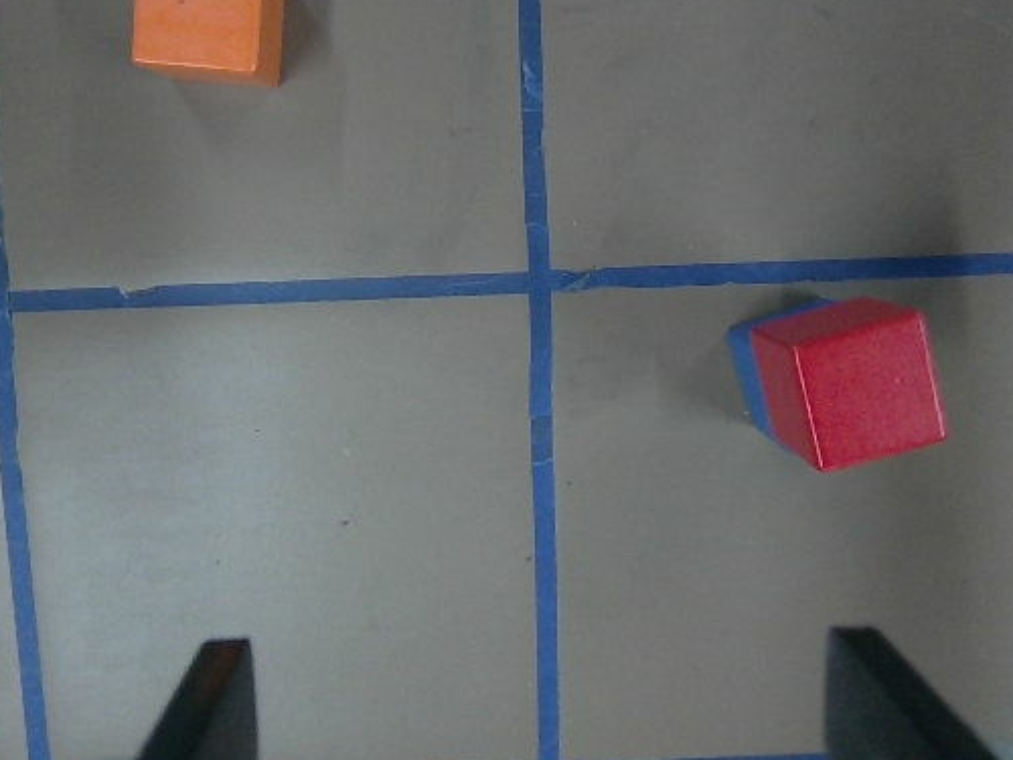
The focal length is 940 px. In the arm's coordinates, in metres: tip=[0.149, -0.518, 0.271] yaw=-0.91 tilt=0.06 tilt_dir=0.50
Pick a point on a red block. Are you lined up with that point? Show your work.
Red block: pixel (849, 375)
Going straight down, the gripper lands at: (486, 408)
Offset right in the picture ≈ 0.129 m
Offset up in the picture ≈ 0.024 m
Picture right, in the arm's axes = (cos(yaw), sin(yaw)) = (cos(-0.91), sin(-0.91)) = (0.614, -0.790)
Picture up, in the arm's axes = (-sin(yaw), cos(yaw)) = (0.790, 0.614)
Move = offset right × picture right + offset up × picture up = 0.129 × (0.614, -0.790) + 0.024 × (0.790, 0.614) = (0.098, -0.087) m
New position = tip + move = (0.149, -0.518) + (0.098, -0.087) = (0.247, -0.605) m
Length of the move = √(0.098² + (-0.087)²) = 0.131 m
Lined up (within 0.02 m)? 0.131 ≥ 0.02, so no
